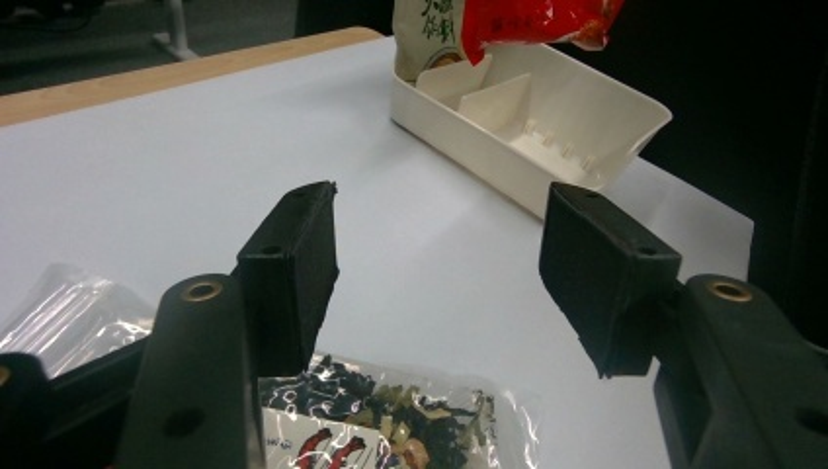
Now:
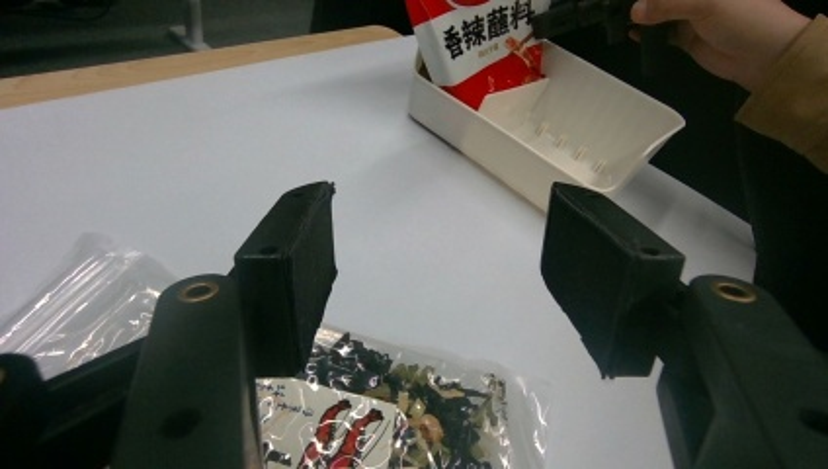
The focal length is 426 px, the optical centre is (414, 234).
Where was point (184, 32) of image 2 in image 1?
[168, 39]
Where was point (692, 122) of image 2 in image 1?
[681, 112]
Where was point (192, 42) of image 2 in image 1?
[177, 49]
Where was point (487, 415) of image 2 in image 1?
[475, 434]
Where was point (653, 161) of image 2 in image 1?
[643, 155]
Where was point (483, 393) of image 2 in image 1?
[470, 411]
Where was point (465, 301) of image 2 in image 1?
[452, 313]
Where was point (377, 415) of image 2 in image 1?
[359, 443]
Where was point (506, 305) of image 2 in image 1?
[495, 315]
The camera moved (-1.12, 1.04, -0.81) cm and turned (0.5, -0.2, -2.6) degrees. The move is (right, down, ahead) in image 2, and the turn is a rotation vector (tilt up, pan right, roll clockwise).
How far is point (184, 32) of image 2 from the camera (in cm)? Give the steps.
In image 1: (168, 39)
Lens distortion: small
Corrected for the turn = (168, 39) rotated by (-0.5, 0.2, 2.6) degrees = (180, 33)
Disparity in x = 180 − 184 = -4 px, too small to triangulate
Depth by eye ≈ 169.1 cm
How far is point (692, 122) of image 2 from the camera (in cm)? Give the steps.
In image 1: (681, 112)
Lens distortion: small
Corrected for the turn = (681, 112) rotated by (-0.5, 0.2, 2.6) degrees = (688, 128)
Disparity in y = 128 − 122 = 6 px, too small to triangulate
Depth by eye ≈ 49.8 cm
